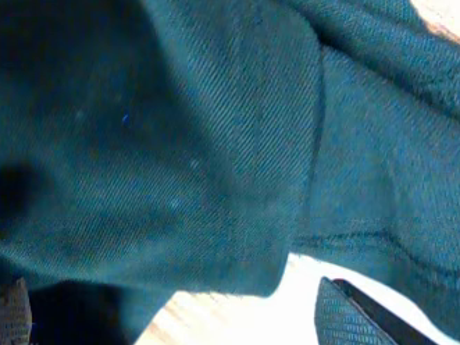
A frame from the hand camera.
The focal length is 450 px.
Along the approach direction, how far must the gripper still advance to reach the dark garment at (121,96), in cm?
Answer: 3.8 cm
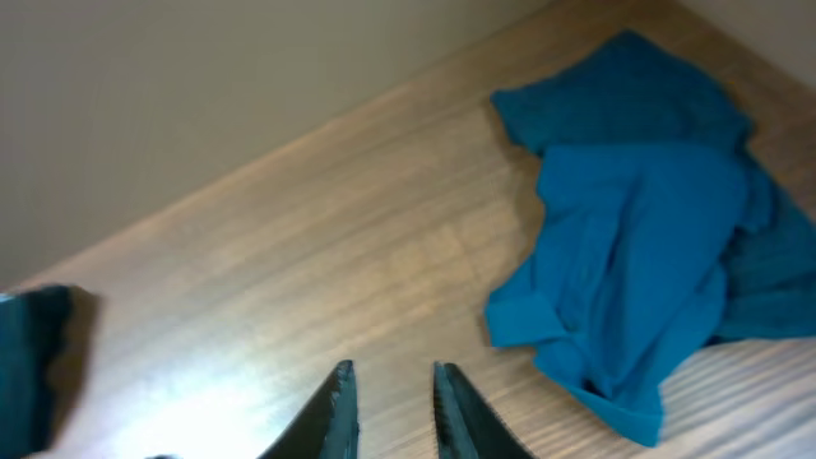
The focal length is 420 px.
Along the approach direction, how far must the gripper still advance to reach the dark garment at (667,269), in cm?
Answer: 28.3 cm
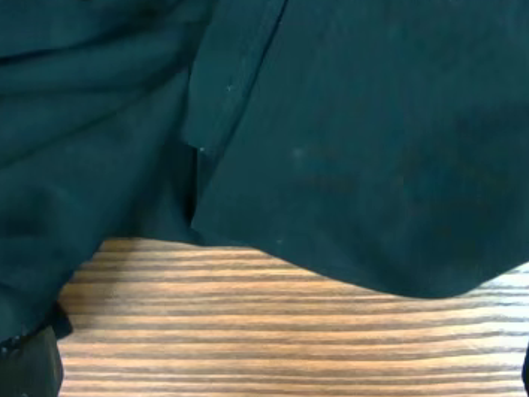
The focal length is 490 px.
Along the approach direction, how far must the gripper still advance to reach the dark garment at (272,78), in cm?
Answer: 9.5 cm
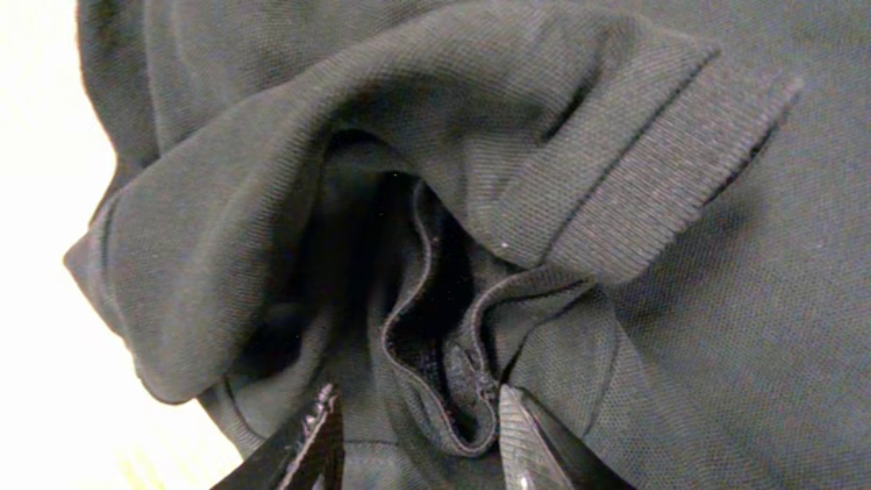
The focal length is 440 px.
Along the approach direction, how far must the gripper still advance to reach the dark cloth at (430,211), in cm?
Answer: 3.0 cm
